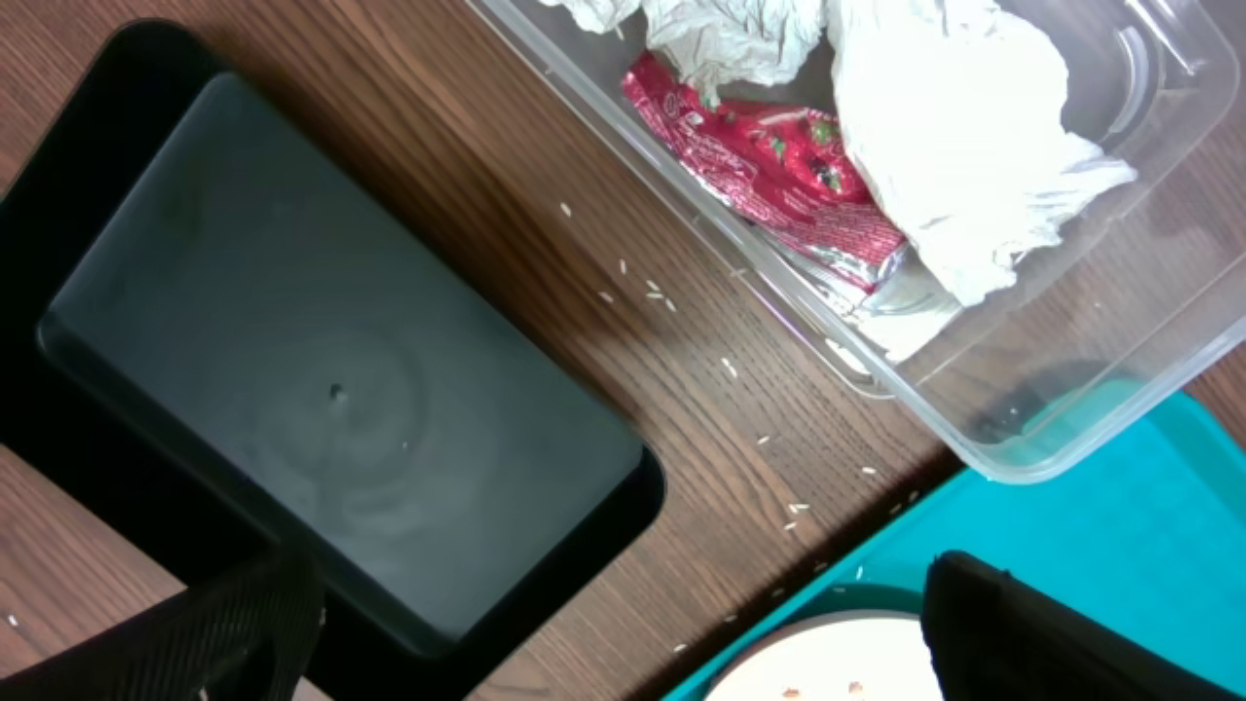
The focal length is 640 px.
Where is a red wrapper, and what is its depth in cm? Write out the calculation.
Location: (760, 148)
Endpoints: (637, 63), (904, 245)
Span in the image = √((904 − 637)² + (245 − 63)²) = 323 px
Actual span ≈ 12.0 cm
Distance = focal length × actual span ÷ span in the image = 640 × 12.0 ÷ 323 = 23.8 cm
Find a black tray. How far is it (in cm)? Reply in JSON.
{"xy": [197, 515], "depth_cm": 30.1}
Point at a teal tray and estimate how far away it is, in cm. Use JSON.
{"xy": [1118, 536], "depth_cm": 29.1}
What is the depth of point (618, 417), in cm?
29.0
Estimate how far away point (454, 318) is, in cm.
28.3
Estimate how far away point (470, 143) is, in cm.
26.9
